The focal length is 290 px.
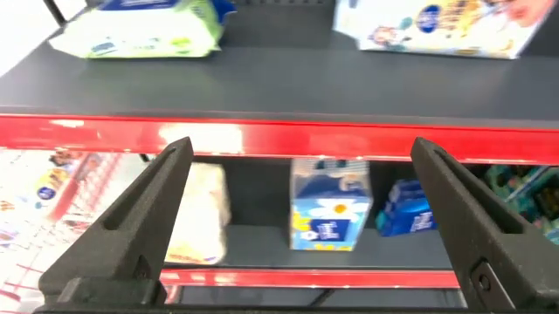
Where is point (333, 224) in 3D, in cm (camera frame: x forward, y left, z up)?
(55.0, -10.2, -13.1)

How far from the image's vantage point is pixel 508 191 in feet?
2.135

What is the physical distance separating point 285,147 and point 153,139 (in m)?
0.139

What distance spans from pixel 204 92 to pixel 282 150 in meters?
0.111

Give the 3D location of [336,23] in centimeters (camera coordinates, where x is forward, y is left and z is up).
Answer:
(42.7, -8.4, 19.9)

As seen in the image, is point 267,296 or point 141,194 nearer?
point 141,194

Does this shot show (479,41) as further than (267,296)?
No

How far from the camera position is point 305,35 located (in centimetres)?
42.6

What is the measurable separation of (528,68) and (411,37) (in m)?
0.158

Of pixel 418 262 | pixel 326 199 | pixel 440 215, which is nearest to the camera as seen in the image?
pixel 440 215

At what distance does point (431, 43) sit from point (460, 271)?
0.361 meters

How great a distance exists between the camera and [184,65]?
0.364 meters

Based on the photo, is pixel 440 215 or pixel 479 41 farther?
pixel 479 41

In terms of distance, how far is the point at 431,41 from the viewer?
0.369m

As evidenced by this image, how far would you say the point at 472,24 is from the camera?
0.352 meters

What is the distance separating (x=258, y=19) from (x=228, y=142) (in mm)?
265

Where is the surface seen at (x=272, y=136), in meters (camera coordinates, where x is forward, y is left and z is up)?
(0.296, 0.008, 0.020)

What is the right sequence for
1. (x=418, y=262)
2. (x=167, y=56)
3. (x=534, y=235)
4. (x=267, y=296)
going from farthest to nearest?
(x=267, y=296) > (x=418, y=262) > (x=167, y=56) > (x=534, y=235)

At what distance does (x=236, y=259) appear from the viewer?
2.055 ft

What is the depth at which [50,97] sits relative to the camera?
0.318m

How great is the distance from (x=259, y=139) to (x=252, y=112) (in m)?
0.030

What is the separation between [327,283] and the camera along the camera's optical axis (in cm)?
62.1

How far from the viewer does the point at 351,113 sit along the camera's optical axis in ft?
0.986
